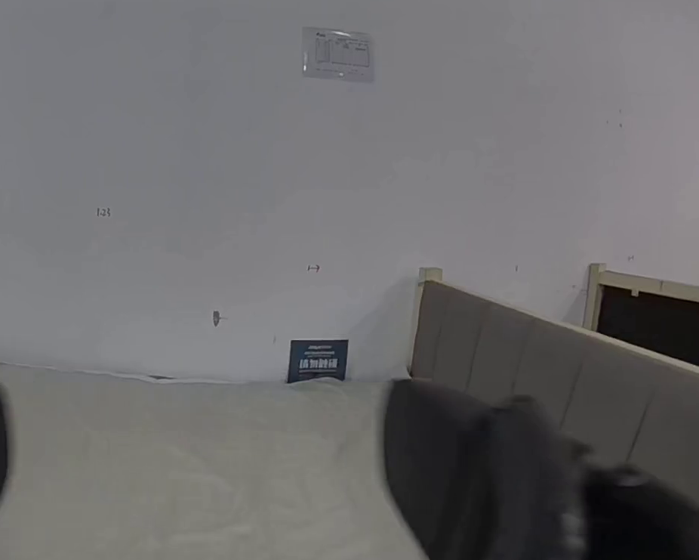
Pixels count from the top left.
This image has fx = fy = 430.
### what depth is the spot at (119, 60) at
[A] 0.97 metres
[B] 0.20 metres
[C] 0.44 metres
[A]

### How far is the spot at (393, 164) from where the picture was taken?
[A] 2.27 metres
[B] 1.28 metres
[B]

### Give the depth of the spot at (474, 164) relative to the camera.
[A] 1.37 metres
[B] 2.39 metres
[A]

### Check: the spot at (454, 241) nearer than 2 metres to camera?
[A] No
[B] Yes
[B]

### Taking depth into account, what's the distance between the spot at (454, 241) and the spot at (474, 164)?
[A] 0.26 metres
[B] 0.42 metres
[A]

### Given the spot at (12, 518) and the spot at (444, 109), return the one farther from the camera.
[A] the spot at (444, 109)
[B] the spot at (12, 518)
[A]

